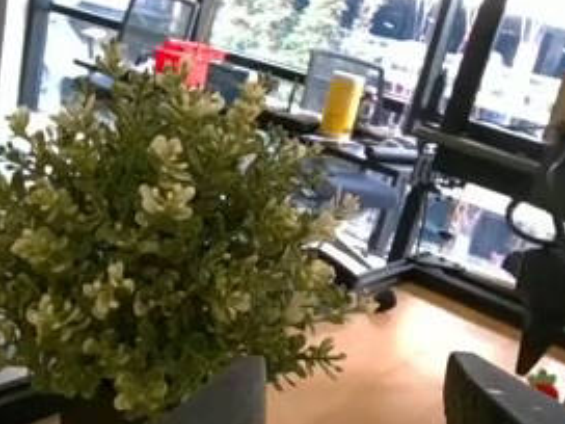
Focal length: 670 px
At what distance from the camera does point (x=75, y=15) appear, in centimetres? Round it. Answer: Around 355 centimetres
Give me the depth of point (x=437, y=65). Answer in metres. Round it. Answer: Around 2.98 metres
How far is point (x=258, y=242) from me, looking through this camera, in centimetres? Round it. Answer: Around 29 centimetres
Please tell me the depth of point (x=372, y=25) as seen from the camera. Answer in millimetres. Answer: Around 3075 millimetres
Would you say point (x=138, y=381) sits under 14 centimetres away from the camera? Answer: No
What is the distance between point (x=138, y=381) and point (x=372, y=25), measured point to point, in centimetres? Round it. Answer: Around 300 centimetres
